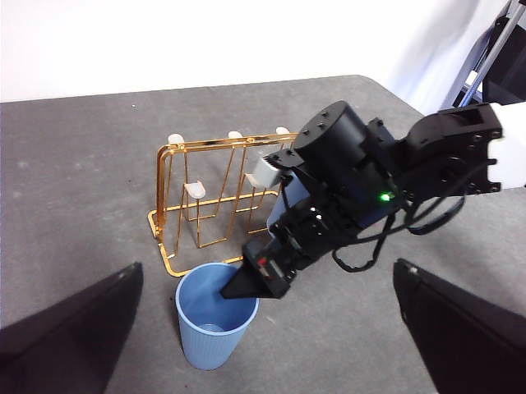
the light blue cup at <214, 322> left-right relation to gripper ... left
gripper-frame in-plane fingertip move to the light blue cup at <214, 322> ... 0.07 m left; 0.23 m down
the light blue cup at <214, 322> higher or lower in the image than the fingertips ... lower
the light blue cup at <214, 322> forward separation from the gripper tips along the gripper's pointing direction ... 0.26 m
